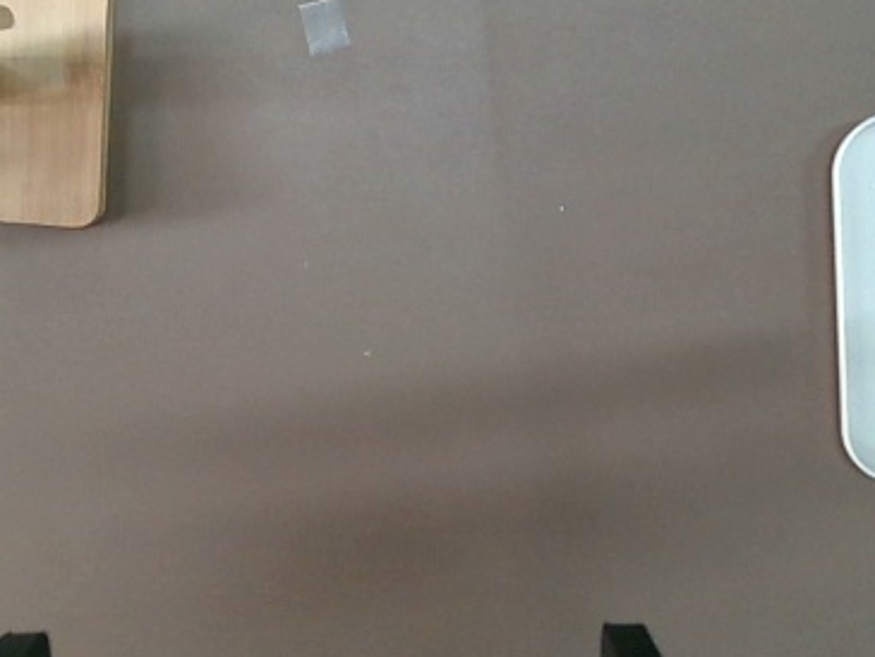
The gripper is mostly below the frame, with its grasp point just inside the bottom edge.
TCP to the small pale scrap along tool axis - 0.395 metres.
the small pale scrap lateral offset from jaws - 0.031 metres to the left.
